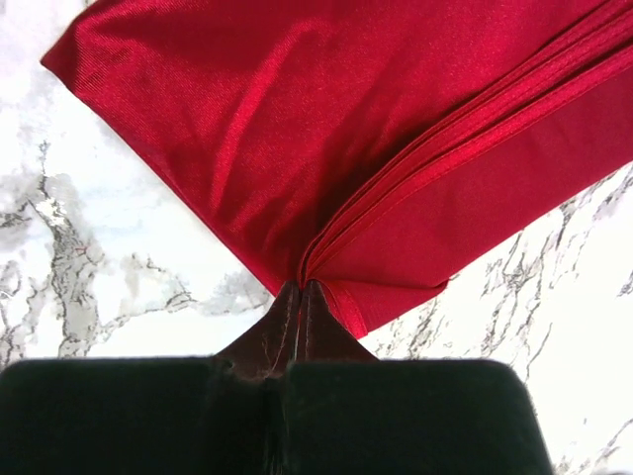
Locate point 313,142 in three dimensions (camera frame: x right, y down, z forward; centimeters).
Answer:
(-0.2, -3.6, 14.6)

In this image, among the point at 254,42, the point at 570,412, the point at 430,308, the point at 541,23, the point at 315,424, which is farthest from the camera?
the point at 570,412

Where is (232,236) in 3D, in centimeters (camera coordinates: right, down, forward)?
(-3.5, -0.1, 15.8)

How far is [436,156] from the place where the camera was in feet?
0.50

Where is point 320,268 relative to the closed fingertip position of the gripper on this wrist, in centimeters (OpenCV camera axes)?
(0.7, -0.8, 0.5)

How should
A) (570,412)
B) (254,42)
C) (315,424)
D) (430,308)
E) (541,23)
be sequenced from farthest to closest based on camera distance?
(570,412) → (430,308) → (541,23) → (254,42) → (315,424)

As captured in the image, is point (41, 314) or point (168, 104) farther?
point (41, 314)

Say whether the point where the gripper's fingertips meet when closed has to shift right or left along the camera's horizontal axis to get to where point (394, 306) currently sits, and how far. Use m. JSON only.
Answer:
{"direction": "right", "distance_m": 0.039}

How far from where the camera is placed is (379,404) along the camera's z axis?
0.103ft

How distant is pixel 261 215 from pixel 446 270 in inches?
3.44

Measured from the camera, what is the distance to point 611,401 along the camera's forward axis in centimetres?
29.6

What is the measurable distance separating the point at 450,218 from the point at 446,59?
62 millimetres

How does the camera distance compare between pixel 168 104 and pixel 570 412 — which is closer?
pixel 168 104

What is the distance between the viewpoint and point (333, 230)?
0.505 feet

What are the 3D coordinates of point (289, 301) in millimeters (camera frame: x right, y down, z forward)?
(-9, 19, 119)

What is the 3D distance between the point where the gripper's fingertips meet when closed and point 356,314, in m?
0.03

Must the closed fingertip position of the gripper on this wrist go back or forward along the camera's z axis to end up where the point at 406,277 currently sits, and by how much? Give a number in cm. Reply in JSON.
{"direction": "forward", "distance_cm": 1.9}

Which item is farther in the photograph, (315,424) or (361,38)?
(361,38)

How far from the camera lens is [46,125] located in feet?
0.44

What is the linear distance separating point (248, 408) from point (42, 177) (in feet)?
0.45

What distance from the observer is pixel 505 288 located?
0.22 metres

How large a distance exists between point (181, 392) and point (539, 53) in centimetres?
17.6

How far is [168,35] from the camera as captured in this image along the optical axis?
124 millimetres

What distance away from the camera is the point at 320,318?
104 mm

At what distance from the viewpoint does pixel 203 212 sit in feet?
0.51

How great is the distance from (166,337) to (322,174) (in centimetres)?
10.6

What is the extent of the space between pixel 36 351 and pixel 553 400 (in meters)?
0.32
